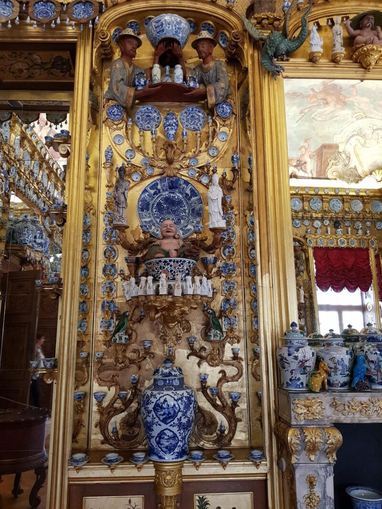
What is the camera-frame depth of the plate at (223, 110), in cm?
305.0
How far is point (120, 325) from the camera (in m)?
2.495
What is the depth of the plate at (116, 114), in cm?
300.6
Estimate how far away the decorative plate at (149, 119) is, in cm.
279.8
